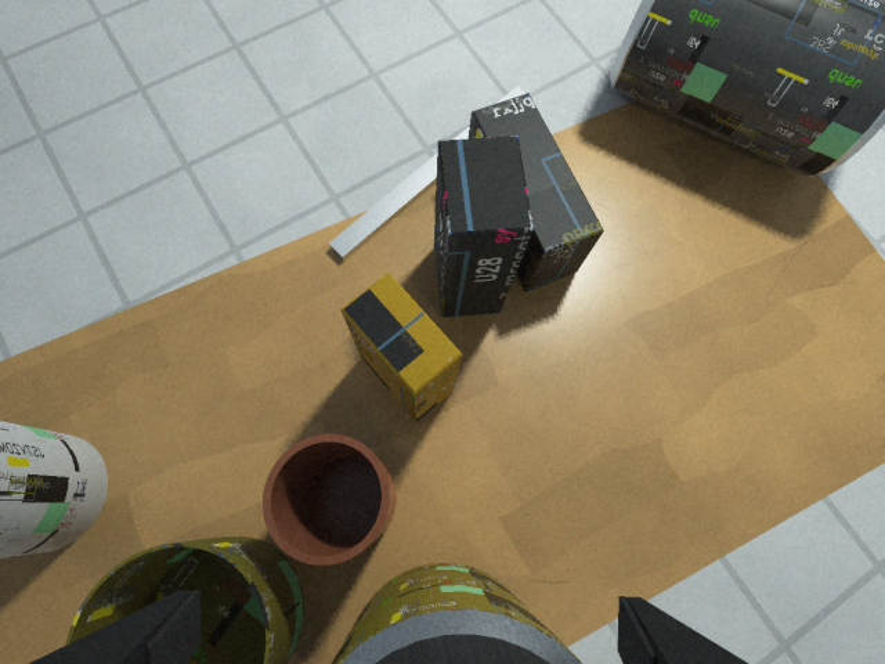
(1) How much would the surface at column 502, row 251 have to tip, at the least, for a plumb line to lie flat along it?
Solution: 0 deg
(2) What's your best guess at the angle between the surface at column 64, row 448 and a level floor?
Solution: 89 deg
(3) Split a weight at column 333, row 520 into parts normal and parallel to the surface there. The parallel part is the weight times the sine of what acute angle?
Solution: 0 deg
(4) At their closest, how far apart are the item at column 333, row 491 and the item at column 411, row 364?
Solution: 0.022 m
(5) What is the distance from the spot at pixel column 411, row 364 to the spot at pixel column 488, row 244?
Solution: 0.047 m
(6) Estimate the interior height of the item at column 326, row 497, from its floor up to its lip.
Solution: 0.053 m
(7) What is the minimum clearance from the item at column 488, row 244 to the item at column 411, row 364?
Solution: 0.018 m
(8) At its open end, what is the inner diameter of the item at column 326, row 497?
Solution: 0.034 m
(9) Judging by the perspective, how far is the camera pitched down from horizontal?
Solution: 73 deg
